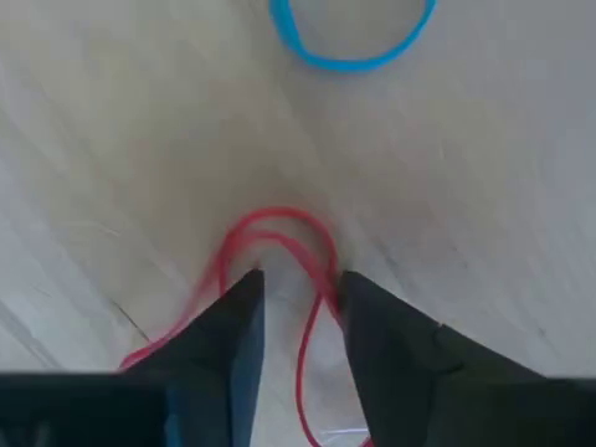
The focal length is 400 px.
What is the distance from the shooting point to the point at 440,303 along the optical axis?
10.4 centimetres

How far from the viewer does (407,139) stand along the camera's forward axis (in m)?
0.091

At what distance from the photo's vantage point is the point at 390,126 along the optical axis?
89 millimetres

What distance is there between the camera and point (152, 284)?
0.311ft

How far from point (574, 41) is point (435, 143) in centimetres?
3.4

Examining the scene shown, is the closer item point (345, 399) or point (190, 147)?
point (190, 147)

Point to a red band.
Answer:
(281, 267)

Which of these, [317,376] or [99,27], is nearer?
[99,27]

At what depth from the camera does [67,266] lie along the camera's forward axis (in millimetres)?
91

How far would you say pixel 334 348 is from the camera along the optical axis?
0.345ft

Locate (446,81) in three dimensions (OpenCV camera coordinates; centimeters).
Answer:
(3.1, -3.0, 8.8)

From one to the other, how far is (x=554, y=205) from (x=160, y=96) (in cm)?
9.3

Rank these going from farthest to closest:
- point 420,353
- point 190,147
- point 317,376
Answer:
1. point 317,376
2. point 190,147
3. point 420,353

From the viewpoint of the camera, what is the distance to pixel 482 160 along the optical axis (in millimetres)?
94

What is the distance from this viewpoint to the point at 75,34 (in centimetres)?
7.7

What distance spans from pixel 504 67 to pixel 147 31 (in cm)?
7.4

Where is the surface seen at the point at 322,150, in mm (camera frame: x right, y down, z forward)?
(5, -16, 89)
